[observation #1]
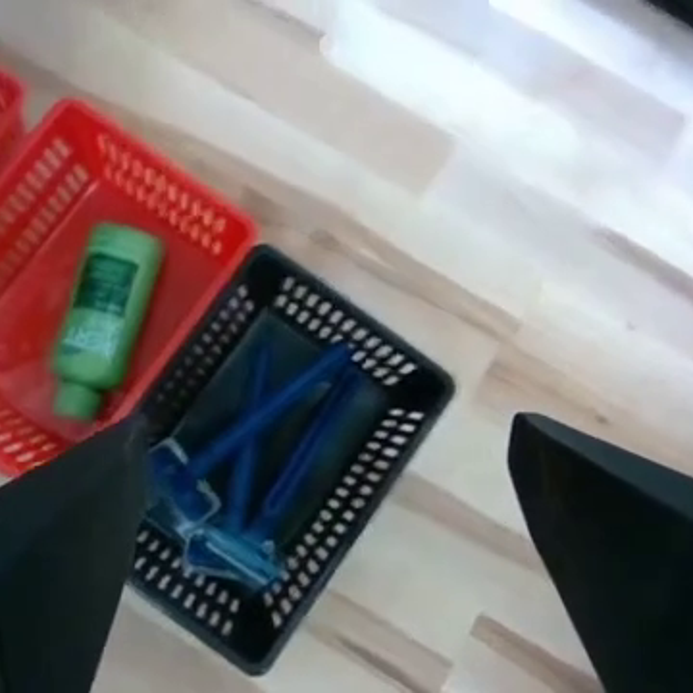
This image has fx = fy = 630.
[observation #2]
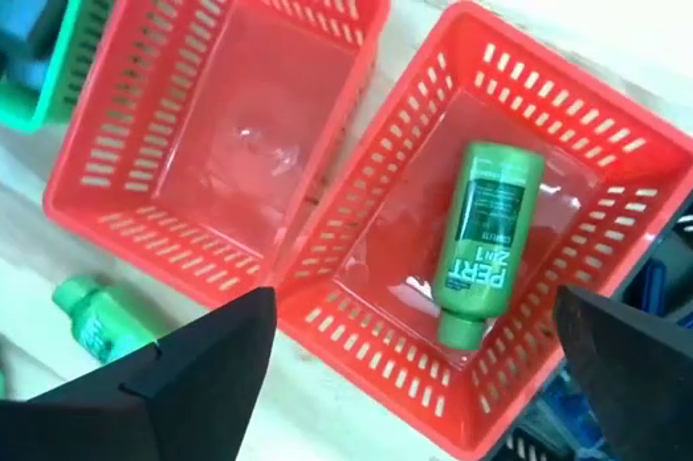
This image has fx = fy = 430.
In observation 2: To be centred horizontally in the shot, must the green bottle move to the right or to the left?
left

